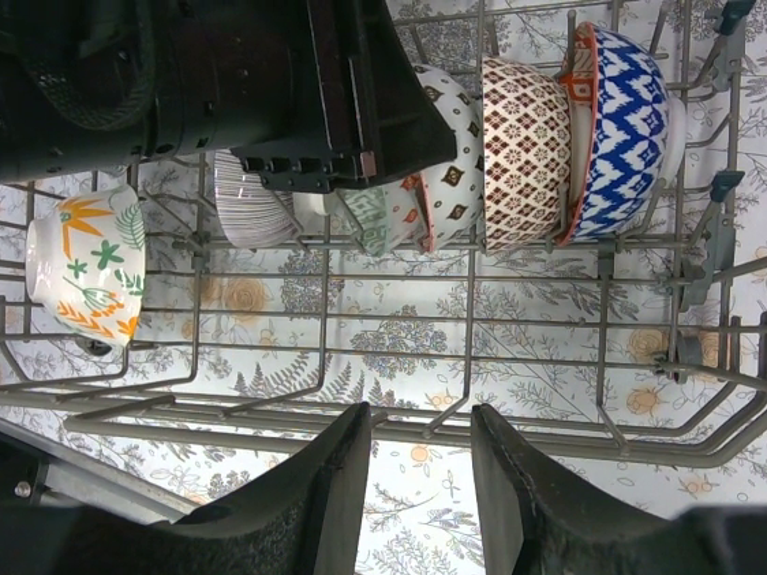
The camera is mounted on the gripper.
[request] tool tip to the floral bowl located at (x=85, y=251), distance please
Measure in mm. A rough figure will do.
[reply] 300 mm.
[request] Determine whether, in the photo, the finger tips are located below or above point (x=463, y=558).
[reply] Above.
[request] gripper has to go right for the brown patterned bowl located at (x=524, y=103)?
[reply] Yes.
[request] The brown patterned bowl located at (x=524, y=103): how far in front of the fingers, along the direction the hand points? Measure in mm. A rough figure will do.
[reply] 180 mm.
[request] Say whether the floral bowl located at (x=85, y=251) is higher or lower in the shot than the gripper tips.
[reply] Higher.
